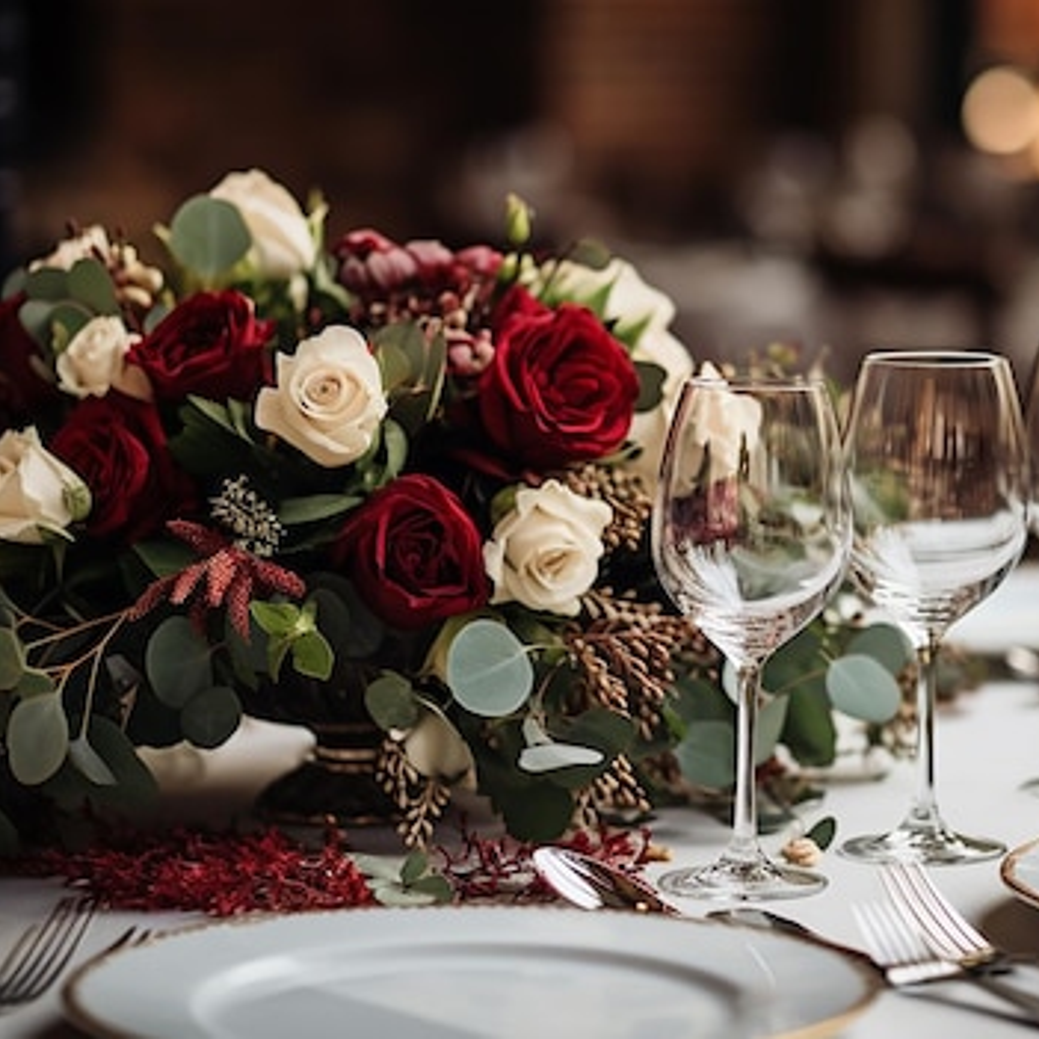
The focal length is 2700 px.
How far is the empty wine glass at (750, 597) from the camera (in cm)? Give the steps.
Edge pixels: (750, 378), (750, 902)
Real size ≈ 24.3 cm
Size in the image = 902 - 378 = 524 px
Distance from the camera = focal length * real size / size in the image = 2700 * 24.3 / 524 = 125.2 cm
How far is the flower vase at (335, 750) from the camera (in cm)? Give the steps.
Edge pixels: (325, 683), (325, 824)
Real size ≈ 7.6 cm
Size in the image = 824 - 683 = 141 px
Distance from the camera = focal length * real size / size in the image = 2700 * 7.6 / 141 = 145.5 cm
